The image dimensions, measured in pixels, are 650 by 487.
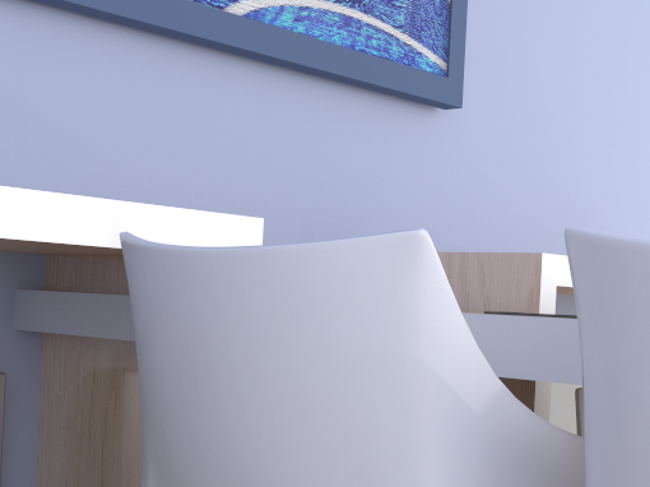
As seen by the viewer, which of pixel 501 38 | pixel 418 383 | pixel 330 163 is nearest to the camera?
pixel 418 383

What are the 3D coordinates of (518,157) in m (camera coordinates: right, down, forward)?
(0.50, -0.22, 2.99)

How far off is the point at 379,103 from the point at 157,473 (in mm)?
1470

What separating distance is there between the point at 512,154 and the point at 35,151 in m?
1.46

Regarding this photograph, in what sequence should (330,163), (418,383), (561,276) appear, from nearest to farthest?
(418,383)
(561,276)
(330,163)

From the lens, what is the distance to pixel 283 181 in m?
2.34

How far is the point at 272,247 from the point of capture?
1054 mm

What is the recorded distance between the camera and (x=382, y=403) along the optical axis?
1.03 m

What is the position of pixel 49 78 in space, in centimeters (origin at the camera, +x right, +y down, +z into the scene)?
(-47, -28, 192)

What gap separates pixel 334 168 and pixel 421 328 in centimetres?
146

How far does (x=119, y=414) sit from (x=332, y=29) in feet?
3.22

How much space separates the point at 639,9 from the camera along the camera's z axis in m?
3.48

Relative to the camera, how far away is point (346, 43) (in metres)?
2.38

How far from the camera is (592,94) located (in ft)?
10.7

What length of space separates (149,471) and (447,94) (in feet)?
5.16

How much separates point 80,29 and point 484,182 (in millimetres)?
1252

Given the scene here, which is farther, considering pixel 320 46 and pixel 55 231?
pixel 320 46

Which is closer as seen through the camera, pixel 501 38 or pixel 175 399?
pixel 175 399

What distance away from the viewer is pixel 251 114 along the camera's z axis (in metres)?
2.27

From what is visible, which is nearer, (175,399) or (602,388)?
(602,388)

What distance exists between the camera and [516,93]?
118 inches

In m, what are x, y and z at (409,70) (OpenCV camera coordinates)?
(0.19, -0.38, 2.53)

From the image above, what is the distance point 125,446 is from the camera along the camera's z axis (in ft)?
5.69
